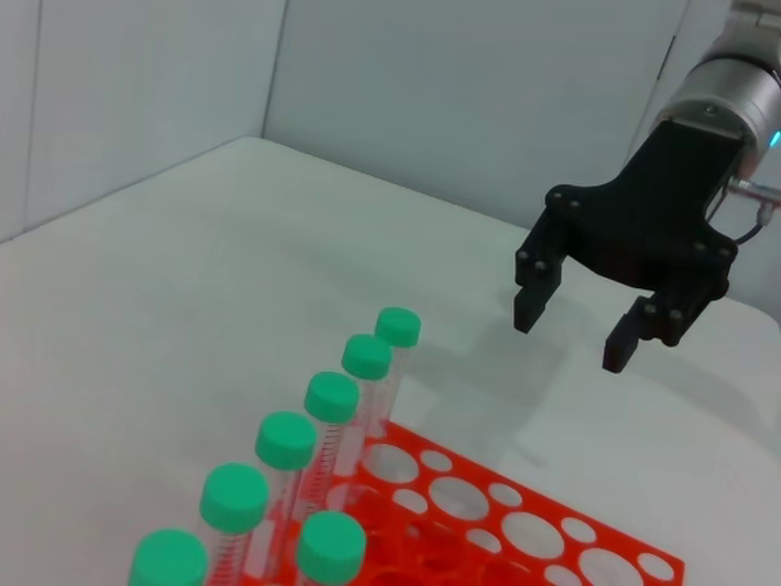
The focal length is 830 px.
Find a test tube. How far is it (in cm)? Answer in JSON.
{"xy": [234, 503], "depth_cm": 25.6}
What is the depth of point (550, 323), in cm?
69.9
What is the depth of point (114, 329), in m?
0.53
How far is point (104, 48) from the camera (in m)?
0.62
